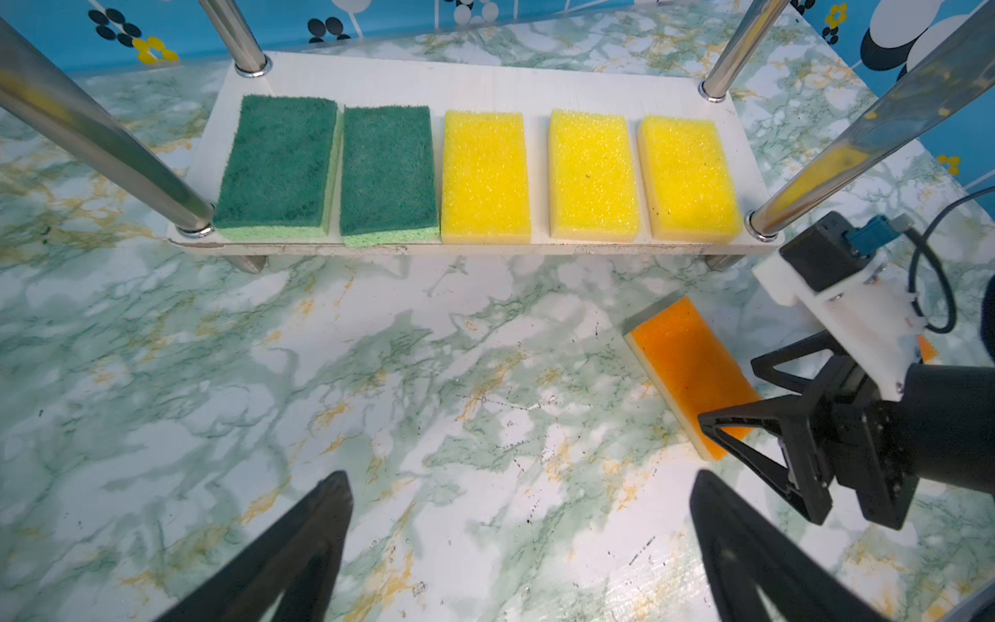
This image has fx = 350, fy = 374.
Prompt: Suppose the picture is rotated 270 degrees clockwise. Is the orange foam sponge at (689, 364) then in the top or bottom half?
Response: top

Prompt: From the camera's view, can you rule out the orange foam sponge at (689, 364) being to the right of the green sponge at (388, 165)?
Response: no

